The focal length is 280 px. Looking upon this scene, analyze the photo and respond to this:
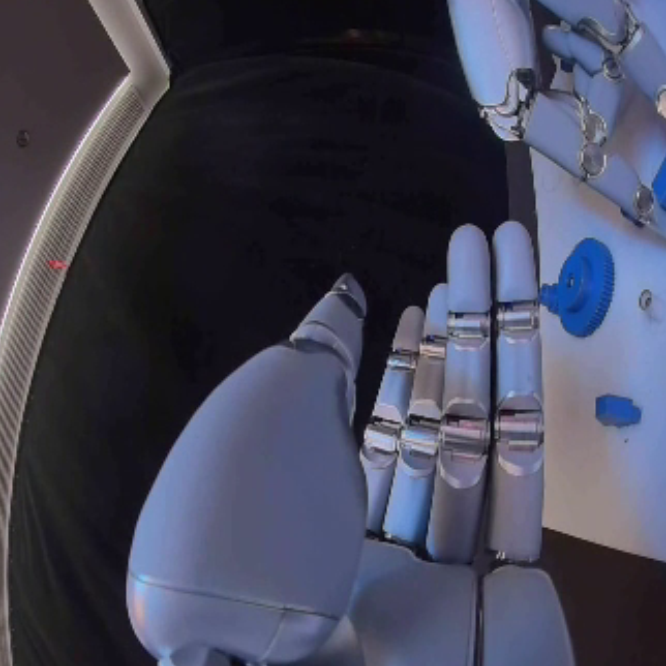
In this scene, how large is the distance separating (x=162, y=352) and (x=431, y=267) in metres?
0.698

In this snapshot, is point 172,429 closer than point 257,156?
Yes

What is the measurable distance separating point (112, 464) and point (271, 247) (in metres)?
0.639

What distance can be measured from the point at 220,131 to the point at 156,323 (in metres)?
0.628

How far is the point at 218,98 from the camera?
100.2cm

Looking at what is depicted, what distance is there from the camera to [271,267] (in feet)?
2.282

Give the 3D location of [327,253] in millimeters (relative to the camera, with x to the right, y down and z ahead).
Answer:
(-12, -157, 685)

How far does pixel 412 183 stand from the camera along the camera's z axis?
2.328ft

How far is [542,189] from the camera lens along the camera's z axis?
10.04 inches

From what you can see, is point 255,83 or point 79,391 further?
point 255,83

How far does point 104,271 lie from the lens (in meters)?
0.802

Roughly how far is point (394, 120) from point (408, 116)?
0.158ft

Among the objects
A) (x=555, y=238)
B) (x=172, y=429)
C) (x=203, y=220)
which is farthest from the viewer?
(x=203, y=220)

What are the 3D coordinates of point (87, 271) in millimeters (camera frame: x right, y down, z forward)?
(-926, -216, 824)

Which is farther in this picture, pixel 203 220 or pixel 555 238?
pixel 203 220

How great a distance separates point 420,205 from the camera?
2.251 feet

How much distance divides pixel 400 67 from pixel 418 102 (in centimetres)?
17.5

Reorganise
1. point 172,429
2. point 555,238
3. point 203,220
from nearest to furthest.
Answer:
1. point 555,238
2. point 172,429
3. point 203,220

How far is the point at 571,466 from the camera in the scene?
147 mm

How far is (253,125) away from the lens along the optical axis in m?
0.891

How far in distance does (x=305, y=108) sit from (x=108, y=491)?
1120 mm

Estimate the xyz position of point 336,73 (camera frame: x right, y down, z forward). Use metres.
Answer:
(0.014, -0.781, 0.903)

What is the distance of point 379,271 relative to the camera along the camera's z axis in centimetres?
64.9
